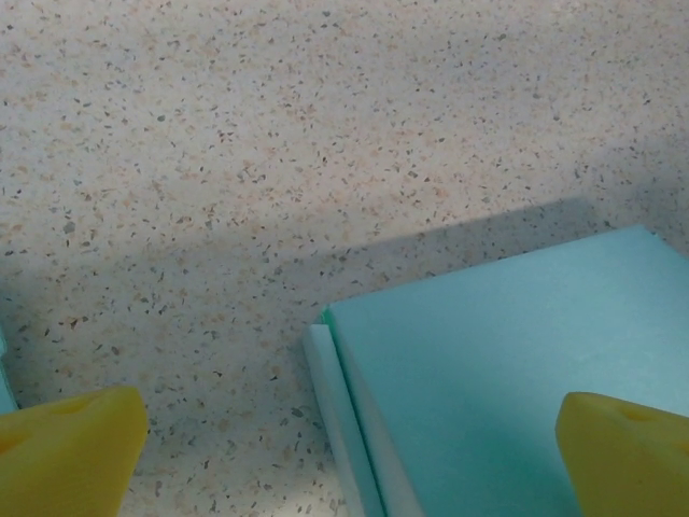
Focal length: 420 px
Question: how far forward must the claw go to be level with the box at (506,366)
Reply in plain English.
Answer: Along the tool axis, the box at (506,366) sits beyond the tool tip by 1.3 inches.

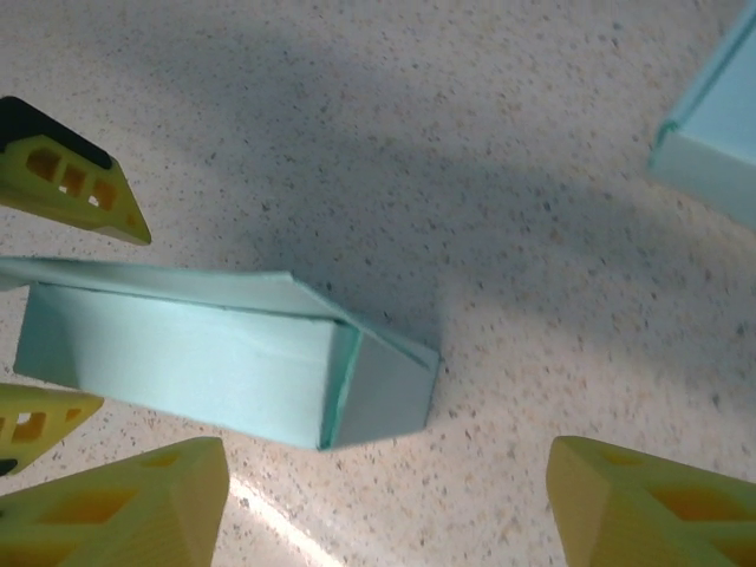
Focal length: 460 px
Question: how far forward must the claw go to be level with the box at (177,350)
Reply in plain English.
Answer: Along the tool axis, the box at (177,350) sits beyond the tool tip by 2.5 inches.

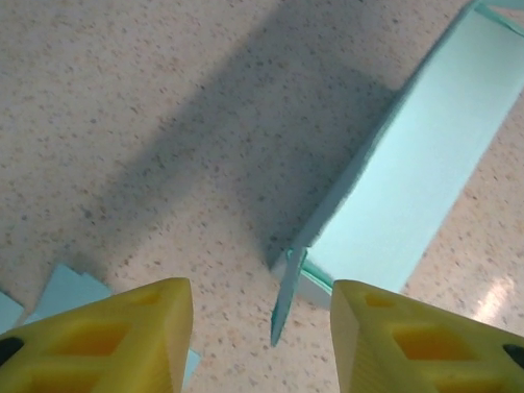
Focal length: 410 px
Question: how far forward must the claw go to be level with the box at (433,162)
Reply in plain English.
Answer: Along the tool axis, the box at (433,162) sits beyond the tool tip by 3.2 inches.

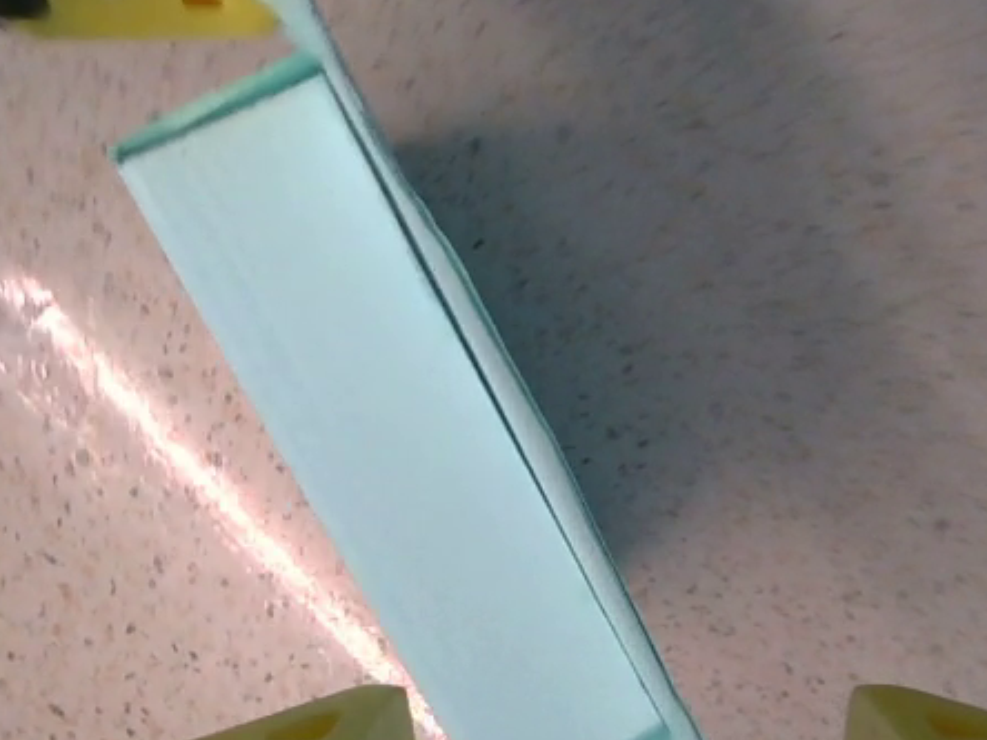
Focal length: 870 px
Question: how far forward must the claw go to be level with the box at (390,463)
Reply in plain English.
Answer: Along the tool axis, the box at (390,463) sits beyond the tool tip by 2.9 inches.

